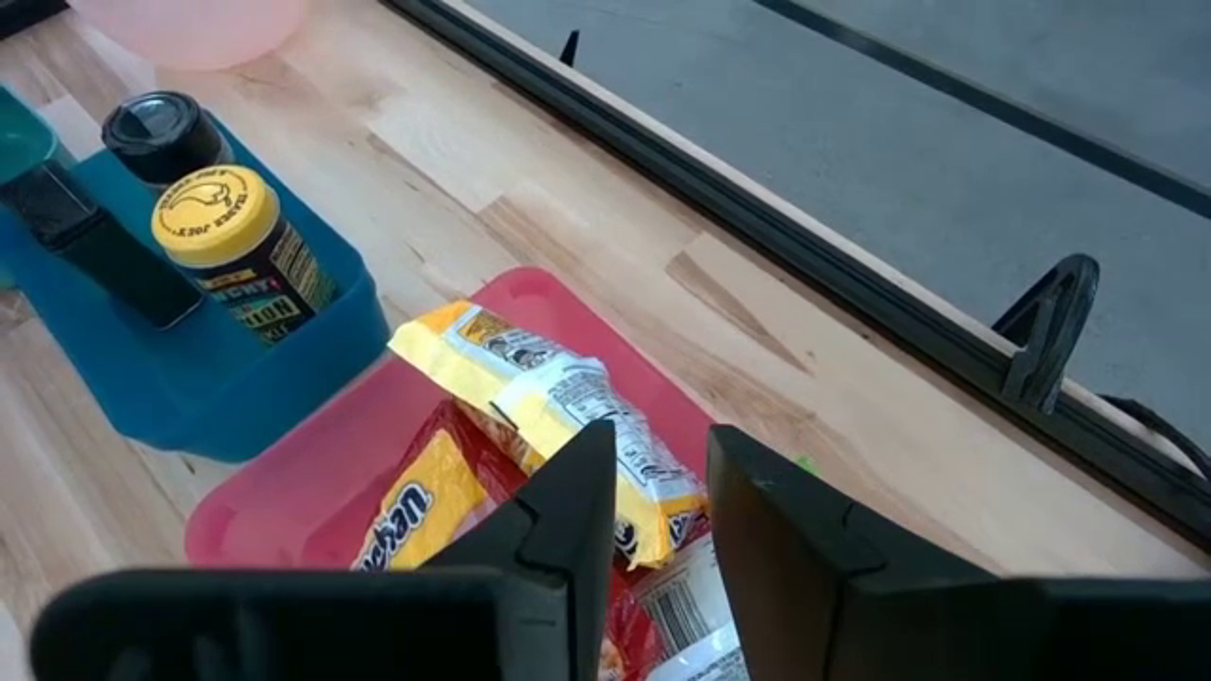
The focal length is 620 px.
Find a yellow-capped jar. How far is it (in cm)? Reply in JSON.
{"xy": [224, 233], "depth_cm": 25.2}
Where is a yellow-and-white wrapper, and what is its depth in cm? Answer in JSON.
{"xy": [519, 377], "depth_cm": 20.4}
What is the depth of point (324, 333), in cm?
29.6
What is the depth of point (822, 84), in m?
1.714
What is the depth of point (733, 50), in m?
1.806
